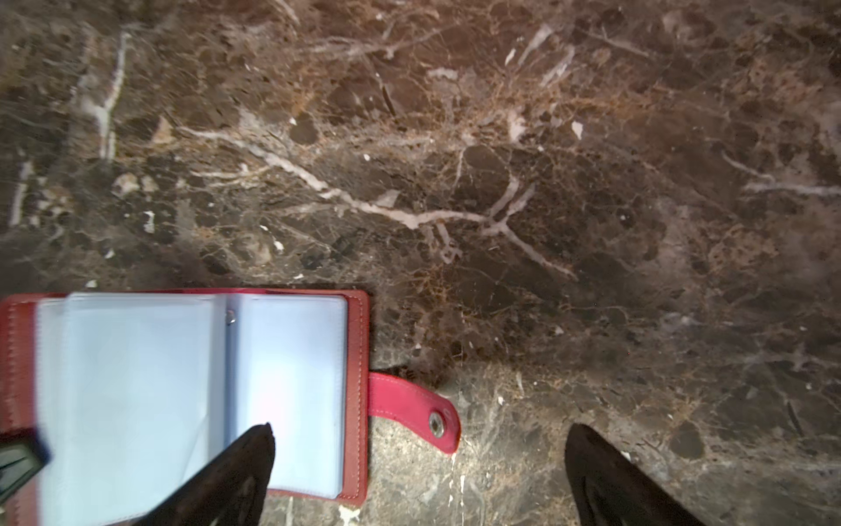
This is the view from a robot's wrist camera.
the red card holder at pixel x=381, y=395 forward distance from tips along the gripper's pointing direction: 0.045 metres
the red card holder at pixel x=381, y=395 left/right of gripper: Left
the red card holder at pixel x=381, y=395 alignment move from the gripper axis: Left 0.019 metres, down 0.033 metres
